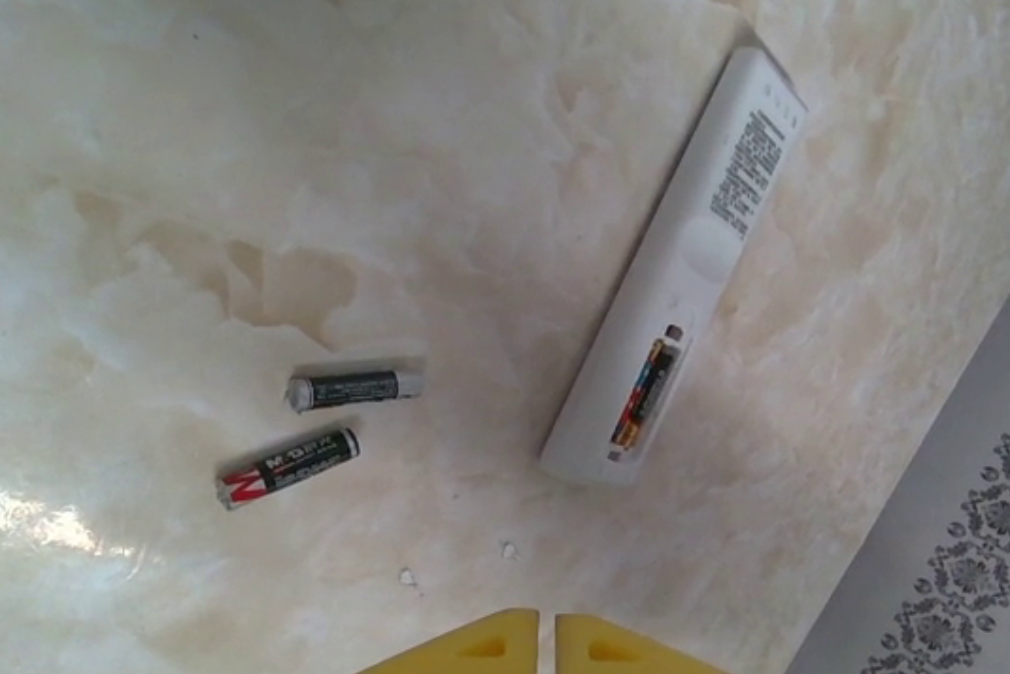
(1) What does the white remote control at column 693, row 276 measure lengthwise? I need it in centimeters. Digits only.
Solution: 18.0
(2) depth of the white remote control at column 693, row 276
I need it in centimeters. Digits only.
Solution: 29.6
